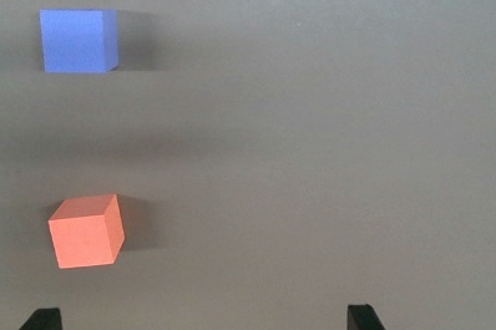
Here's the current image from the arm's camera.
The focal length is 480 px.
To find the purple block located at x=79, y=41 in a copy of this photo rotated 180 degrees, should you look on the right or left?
right

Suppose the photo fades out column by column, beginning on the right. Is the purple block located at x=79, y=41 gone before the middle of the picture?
no

